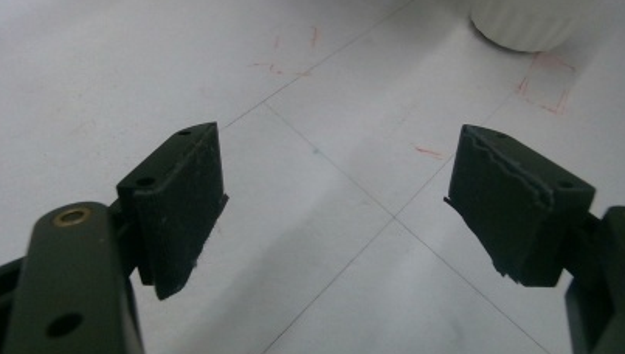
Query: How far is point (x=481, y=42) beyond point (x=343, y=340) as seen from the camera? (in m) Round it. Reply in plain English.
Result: Seen from the camera, point (x=481, y=42) lies further off than point (x=343, y=340) by about 0.08 meters.
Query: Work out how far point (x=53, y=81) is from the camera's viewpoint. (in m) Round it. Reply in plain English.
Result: In camera coordinates, point (x=53, y=81) has a depth of 0.19 meters.
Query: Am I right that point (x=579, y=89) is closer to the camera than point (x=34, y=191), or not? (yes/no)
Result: No
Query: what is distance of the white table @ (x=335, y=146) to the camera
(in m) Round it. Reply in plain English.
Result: The white table @ (x=335, y=146) is at a depth of 0.17 meters.
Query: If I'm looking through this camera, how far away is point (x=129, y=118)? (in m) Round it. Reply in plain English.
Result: The camera is separated from point (x=129, y=118) by 0.18 meters.
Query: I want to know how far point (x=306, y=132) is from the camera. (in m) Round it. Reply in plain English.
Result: In this image, the depth of point (x=306, y=132) is roughly 0.17 meters.
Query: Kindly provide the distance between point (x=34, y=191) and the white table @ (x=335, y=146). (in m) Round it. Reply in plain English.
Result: Going straight from point (x=34, y=191) to the white table @ (x=335, y=146) covers 0.14 meters.
